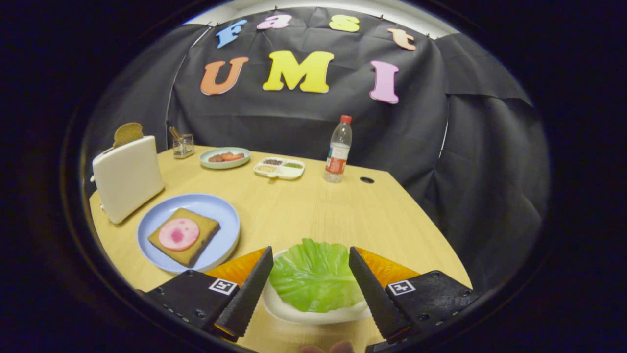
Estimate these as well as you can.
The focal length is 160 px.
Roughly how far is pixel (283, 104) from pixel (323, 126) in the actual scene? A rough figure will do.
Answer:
Around 248mm, point to point.
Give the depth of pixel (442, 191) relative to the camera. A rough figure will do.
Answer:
Pixel (442, 191) sits about 660mm away.
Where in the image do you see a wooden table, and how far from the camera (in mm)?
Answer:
(313, 205), 360mm
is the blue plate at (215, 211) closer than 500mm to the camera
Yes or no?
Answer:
Yes
